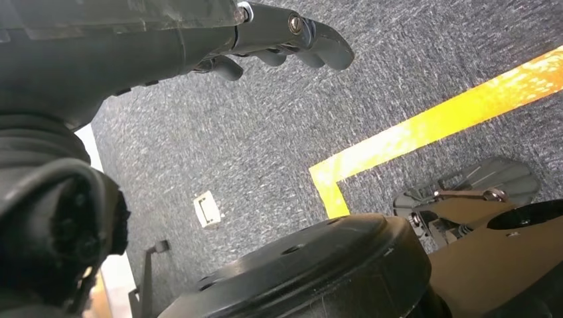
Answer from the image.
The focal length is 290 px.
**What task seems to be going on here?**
Unclear, perhaps moving or standing idle

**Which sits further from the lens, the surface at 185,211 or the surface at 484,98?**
surface at 185,211

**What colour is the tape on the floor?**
The tape on the floor is yellow.

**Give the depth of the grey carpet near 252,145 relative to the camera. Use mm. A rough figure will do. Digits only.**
759

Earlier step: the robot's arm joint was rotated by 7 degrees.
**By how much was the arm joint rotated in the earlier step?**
The arm joint was rotated by 7 degrees.

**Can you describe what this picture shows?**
Black robot parts, including a hand with fingers, are seen above a grey carpet marked with a strip of bright tape, with a small pale rectangular plate set on the floor.

